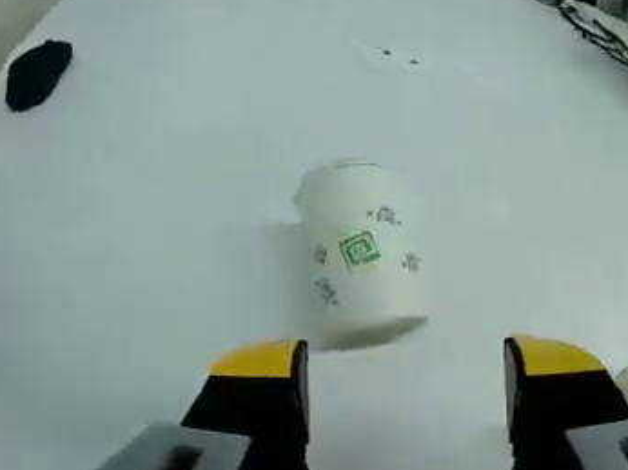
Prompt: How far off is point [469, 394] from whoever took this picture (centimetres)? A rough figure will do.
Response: around 21 centimetres

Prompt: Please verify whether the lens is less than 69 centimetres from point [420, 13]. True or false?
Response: true

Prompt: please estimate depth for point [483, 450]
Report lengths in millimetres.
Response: around 185 millimetres

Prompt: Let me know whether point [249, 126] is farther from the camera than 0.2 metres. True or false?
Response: true

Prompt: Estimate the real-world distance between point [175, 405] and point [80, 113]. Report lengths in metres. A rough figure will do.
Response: around 0.26 metres

